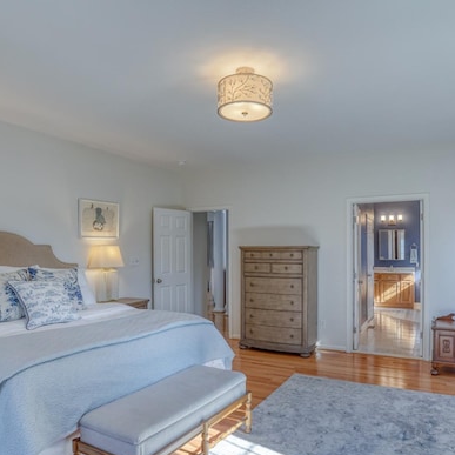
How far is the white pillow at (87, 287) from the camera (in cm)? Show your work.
Edge pixels: (82, 269), (90, 305)
Real size ≈ 36.6 cm
Size in pixels = √((90 - 82)² + (305 - 269)²) = 37 px
Focal length ≈ 380 px
Distance = focal length · real size / size in pixels = 380 · 36.6 / 37 = 375.9 cm
